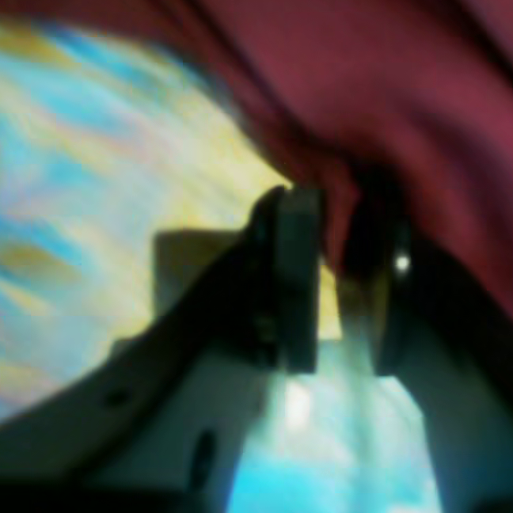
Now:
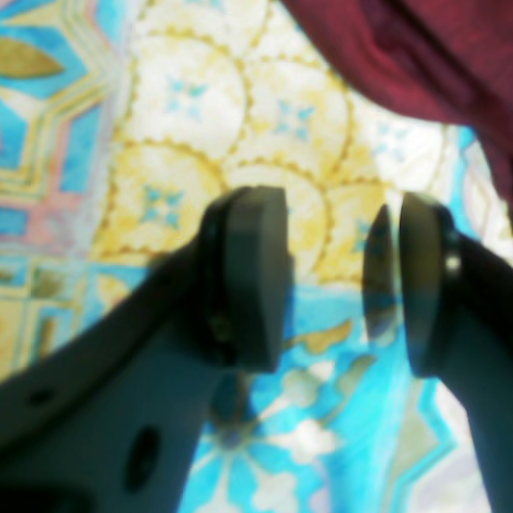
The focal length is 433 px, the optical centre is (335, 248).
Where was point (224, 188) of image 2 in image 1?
hidden
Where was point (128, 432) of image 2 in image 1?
on the gripper
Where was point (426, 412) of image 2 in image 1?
out of view
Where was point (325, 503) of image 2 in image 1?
out of view
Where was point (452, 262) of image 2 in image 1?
on the gripper
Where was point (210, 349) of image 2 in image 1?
on the gripper
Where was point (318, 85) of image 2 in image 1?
hidden
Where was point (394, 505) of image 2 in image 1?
out of view
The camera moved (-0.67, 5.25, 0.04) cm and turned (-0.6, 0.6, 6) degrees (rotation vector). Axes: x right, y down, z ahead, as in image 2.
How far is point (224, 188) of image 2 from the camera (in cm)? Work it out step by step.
Same point in image 1: hidden, so can't triangulate
Depth ~ 11.3 cm
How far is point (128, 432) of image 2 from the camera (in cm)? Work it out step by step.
Same point in image 1: it moves with the camera, so can't triangulate
Depth ~ 6.4 cm
